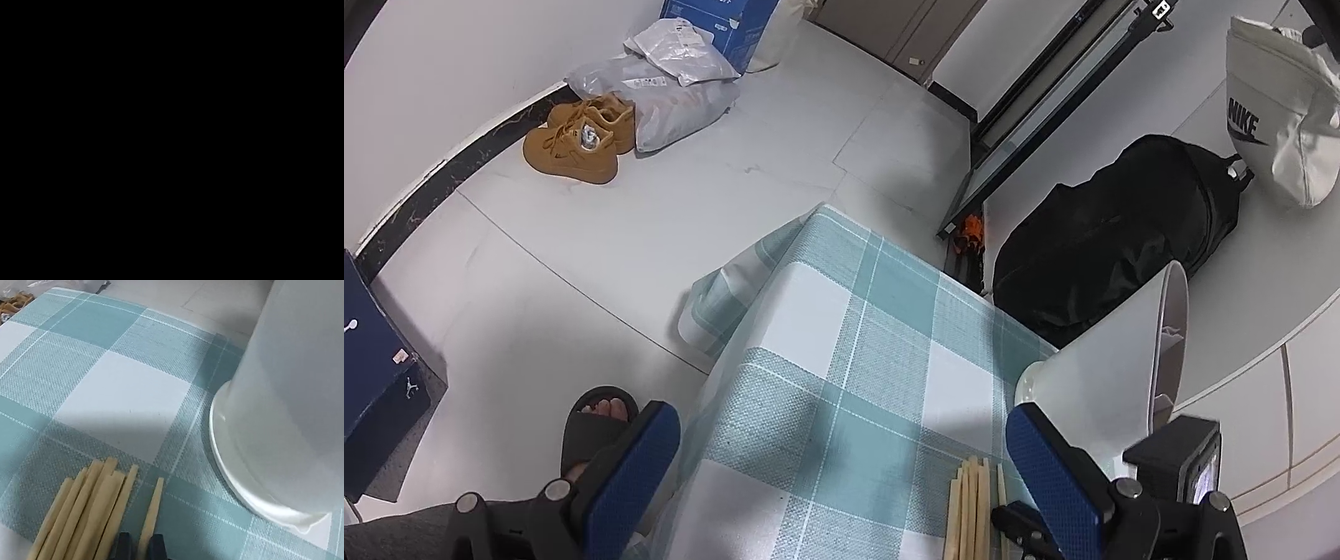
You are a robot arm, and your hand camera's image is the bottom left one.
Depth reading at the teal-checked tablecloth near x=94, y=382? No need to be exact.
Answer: I'd estimate 15 cm.
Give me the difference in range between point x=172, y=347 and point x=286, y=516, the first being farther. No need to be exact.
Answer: Point x=172, y=347 is farther by 6 cm.
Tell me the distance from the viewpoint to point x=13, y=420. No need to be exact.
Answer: It's about 12 cm away.
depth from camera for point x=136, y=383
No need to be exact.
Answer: Roughly 15 cm.
